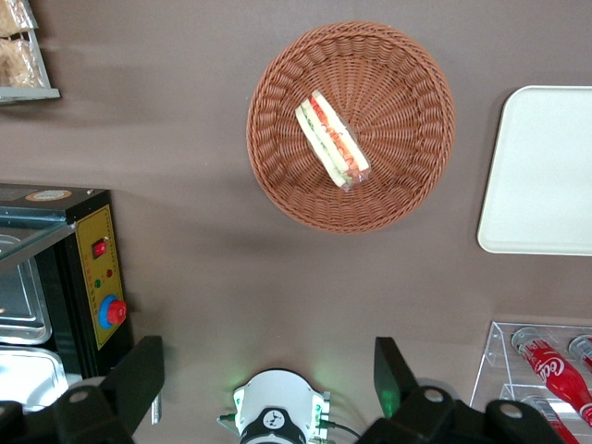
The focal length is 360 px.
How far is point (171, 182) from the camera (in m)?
0.603
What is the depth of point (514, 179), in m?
0.569
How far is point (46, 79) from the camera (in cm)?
53.6
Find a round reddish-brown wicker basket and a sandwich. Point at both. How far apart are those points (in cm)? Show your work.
Round reddish-brown wicker basket: pixel (277, 177), depth ≈ 55.8 cm
Sandwich: pixel (331, 141), depth ≈ 47.4 cm
Difference in the image plane ≈ 8.4 cm
Depth difference = 55.8 - 47.4 = 8.4 cm
Straight-line distance = √(difference in the image plane² + depth difference²) = √(8.4² + 8.4²) = 11.9 cm
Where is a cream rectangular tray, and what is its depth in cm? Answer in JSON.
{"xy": [545, 177], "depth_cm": 56.5}
